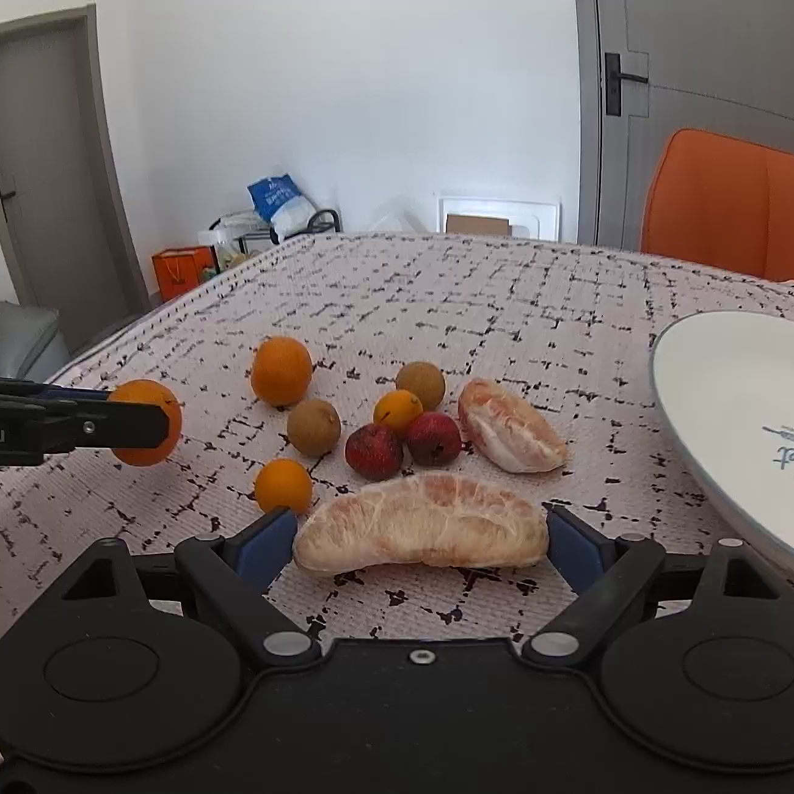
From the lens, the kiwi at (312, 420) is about 8.0 inches away.
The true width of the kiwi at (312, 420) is 1.0 inches.
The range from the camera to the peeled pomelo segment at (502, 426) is 7.6 inches.
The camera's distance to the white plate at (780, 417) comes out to 7.7 inches.
